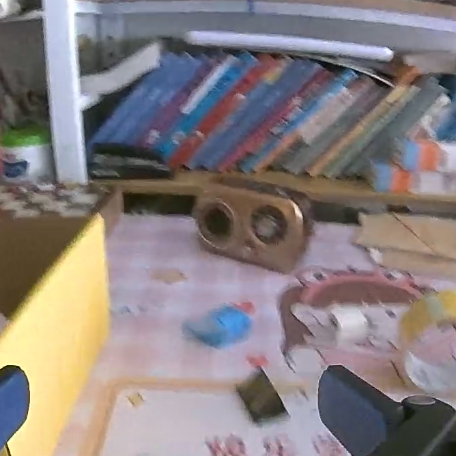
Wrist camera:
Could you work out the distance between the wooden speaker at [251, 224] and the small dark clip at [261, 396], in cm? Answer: 24.9
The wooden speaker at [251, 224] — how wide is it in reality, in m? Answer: 0.086
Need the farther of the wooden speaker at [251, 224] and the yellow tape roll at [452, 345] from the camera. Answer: wooden speaker
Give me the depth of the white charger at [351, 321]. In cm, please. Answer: 44.1
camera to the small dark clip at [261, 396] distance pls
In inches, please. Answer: 14.6
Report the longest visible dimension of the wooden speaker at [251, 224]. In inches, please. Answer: 5.6
